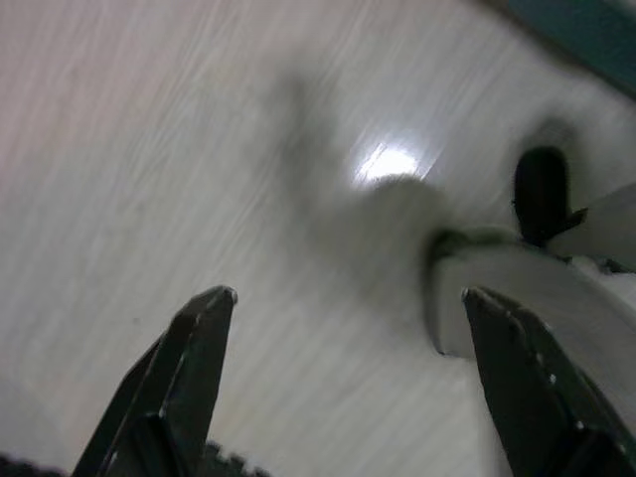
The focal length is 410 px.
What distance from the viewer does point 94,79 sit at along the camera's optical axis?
2.071ft

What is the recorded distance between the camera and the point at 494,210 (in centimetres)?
58.6

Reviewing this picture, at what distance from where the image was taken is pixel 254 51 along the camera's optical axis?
58.7 centimetres

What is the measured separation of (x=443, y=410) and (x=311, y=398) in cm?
21.5

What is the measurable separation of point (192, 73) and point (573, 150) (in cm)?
56.2

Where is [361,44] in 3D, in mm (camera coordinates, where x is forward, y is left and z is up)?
(569, -57, 271)

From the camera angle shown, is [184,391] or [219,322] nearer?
[184,391]

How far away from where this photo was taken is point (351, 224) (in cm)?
61.3

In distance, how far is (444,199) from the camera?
0.597 m

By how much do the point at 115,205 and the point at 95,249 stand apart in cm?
8.6

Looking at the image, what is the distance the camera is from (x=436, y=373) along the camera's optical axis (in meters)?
0.639

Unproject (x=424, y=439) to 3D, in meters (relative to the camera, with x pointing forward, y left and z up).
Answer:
(0.662, -0.172, -0.334)

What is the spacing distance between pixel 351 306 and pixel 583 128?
0.416 meters

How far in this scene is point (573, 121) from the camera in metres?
0.553

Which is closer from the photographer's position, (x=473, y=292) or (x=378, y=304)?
(x=473, y=292)

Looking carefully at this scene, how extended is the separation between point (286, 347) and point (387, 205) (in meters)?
0.283

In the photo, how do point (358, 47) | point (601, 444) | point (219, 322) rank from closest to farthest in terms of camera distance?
1. point (601, 444)
2. point (219, 322)
3. point (358, 47)

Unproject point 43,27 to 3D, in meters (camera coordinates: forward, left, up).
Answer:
(0.638, 0.438, 0.331)

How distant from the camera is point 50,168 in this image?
667mm

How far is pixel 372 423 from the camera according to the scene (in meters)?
0.671

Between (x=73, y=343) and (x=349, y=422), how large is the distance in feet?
1.657

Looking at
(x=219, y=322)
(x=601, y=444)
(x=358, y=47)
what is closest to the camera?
(x=601, y=444)

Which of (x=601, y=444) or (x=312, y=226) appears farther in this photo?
(x=312, y=226)
